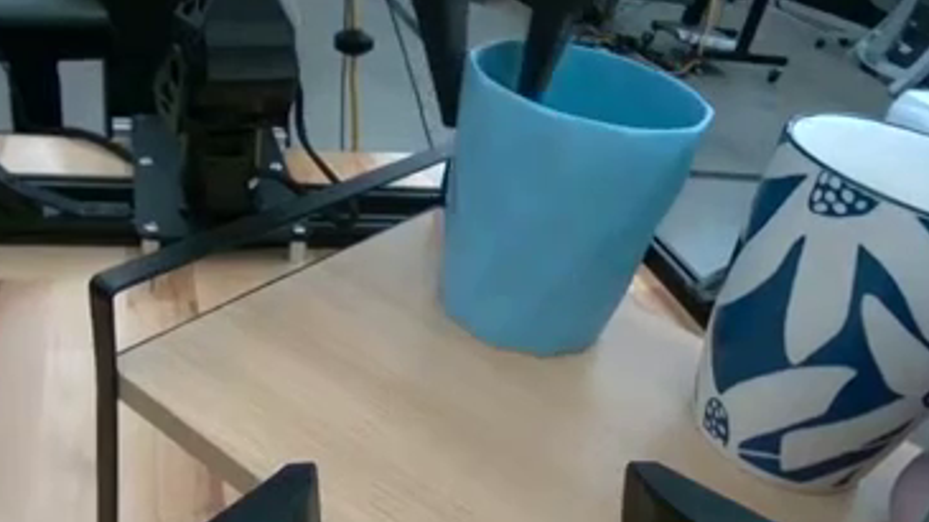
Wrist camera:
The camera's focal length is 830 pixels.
[request] In a left-to-right mirrored copy of this picture, which half holds the blue-and-white patterned mug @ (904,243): left or right?
(A) left
(B) right
[reply] A
[request] Which side should I shove the blue-and-white patterned mug from, left or right, so it slides out of the frame across the more distant side edge?
(A) left
(B) right
[reply] B
